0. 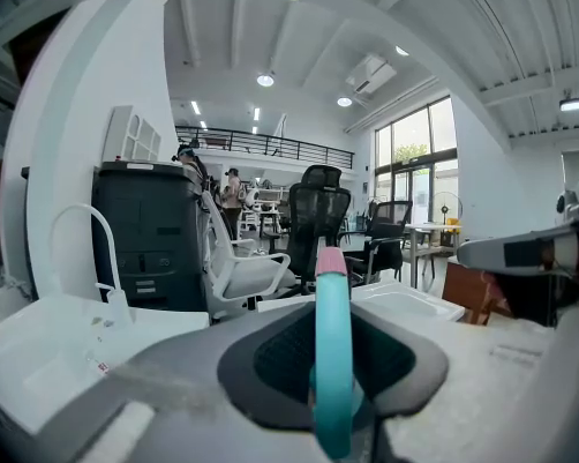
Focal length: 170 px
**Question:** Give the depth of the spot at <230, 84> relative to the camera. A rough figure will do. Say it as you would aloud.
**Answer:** four hundred fifty-nine centimetres

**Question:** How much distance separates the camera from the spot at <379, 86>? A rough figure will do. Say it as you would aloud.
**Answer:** three hundred sixty-seven centimetres

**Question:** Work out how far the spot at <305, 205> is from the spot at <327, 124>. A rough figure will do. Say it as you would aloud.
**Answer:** six hundred two centimetres

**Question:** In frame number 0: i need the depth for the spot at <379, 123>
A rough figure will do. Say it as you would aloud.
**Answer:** four hundred sixty-six centimetres

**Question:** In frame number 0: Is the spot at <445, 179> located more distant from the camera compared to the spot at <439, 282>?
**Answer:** yes

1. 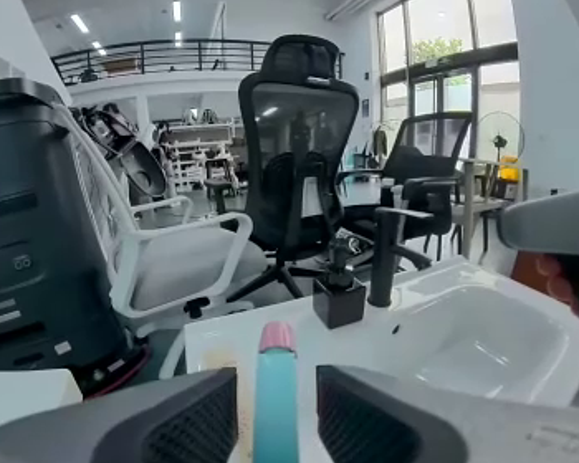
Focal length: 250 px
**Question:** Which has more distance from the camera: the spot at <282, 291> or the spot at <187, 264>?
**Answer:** the spot at <282, 291>

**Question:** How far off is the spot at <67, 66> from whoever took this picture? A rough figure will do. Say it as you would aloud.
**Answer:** three hundred sixty-seven centimetres

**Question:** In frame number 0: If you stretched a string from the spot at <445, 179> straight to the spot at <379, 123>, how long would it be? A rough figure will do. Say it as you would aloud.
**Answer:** three hundred one centimetres

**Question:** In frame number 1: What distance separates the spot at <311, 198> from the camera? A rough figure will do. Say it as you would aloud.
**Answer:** ninety-six centimetres

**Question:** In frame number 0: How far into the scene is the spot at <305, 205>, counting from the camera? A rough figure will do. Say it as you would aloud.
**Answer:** one hundred fourteen centimetres

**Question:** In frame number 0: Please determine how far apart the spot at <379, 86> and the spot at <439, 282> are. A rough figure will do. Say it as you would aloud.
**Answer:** five hundred forty-seven centimetres

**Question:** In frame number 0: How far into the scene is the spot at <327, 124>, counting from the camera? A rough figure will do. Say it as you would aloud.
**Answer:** five hundred sixty-six centimetres

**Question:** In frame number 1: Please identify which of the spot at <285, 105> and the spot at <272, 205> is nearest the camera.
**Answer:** the spot at <285, 105>

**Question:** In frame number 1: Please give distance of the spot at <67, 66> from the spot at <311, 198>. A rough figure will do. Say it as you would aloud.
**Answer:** six hundred sixty-two centimetres

